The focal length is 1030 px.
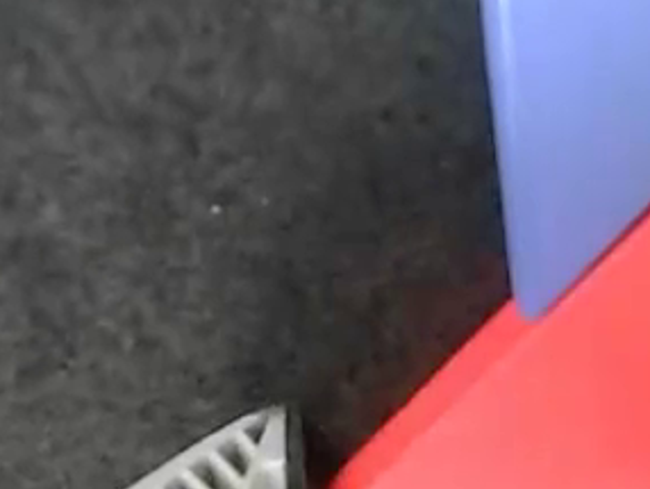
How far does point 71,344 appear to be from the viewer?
0.109 metres

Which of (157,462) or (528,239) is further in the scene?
(157,462)

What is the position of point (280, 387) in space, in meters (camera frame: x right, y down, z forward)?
(-0.005, 0.015, 0.110)

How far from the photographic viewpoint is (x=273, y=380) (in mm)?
110

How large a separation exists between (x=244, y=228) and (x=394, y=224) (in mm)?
15

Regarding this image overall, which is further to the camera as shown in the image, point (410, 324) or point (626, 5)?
point (410, 324)

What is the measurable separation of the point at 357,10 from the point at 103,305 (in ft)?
0.132

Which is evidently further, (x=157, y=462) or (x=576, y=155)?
(x=157, y=462)

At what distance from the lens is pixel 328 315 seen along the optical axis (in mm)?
106

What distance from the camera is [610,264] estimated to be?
0.306 feet

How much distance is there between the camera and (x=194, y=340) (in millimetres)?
108

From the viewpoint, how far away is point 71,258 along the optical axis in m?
0.104

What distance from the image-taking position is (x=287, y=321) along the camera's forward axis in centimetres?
10.6

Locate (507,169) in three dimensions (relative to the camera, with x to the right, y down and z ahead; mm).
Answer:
(16, -7, 90)

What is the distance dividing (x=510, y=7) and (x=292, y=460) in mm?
52

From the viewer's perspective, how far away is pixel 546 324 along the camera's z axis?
3.78 inches

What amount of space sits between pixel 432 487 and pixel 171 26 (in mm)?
52

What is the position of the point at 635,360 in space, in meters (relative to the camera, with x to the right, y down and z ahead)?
(0.030, 0.011, 0.098)

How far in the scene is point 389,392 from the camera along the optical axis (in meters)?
0.110

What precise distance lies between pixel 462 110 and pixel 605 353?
2.7 cm
